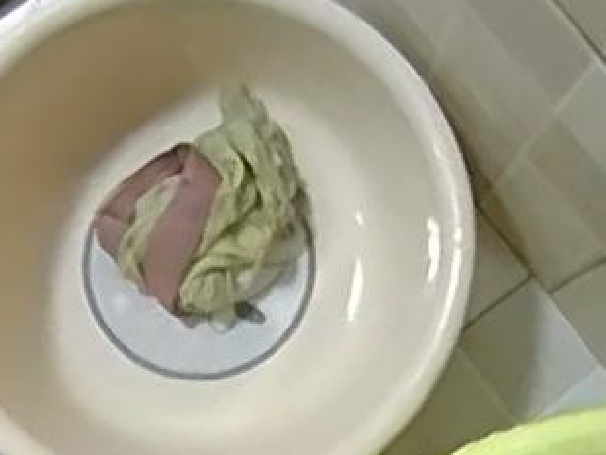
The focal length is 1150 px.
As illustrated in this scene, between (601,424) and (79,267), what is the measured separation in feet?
1.386

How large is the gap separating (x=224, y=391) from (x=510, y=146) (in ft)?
0.818

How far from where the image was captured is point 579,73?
0.531 metres

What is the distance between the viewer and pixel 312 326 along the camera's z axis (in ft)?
2.487

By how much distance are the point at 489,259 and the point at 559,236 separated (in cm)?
8.3

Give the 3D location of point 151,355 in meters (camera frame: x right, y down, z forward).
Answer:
(-0.100, 0.085, 0.759)

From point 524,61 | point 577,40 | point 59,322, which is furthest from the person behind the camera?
point 59,322

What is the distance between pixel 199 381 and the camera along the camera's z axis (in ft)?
2.482

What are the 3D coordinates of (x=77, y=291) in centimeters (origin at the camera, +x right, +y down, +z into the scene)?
(-15.1, 4.3, 76.7)

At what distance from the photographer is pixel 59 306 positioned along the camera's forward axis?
30.34 inches

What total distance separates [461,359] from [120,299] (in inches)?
9.33

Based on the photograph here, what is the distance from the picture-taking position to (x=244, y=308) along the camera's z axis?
0.760 m

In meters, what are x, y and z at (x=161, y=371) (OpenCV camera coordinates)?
(-0.093, 0.095, 0.760)

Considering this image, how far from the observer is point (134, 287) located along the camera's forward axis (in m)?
0.756

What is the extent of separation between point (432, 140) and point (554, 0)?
202 mm

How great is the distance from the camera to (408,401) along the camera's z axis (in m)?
0.656

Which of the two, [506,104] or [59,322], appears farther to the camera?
[59,322]

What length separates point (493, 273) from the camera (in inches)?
30.40

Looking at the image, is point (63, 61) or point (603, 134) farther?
point (63, 61)

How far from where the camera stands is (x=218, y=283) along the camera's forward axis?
72.7 centimetres

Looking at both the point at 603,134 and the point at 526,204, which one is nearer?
the point at 603,134

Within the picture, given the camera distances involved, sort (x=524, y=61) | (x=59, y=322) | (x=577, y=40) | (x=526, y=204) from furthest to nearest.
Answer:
(x=59, y=322)
(x=526, y=204)
(x=524, y=61)
(x=577, y=40)

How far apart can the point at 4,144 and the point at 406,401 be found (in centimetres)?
31.8
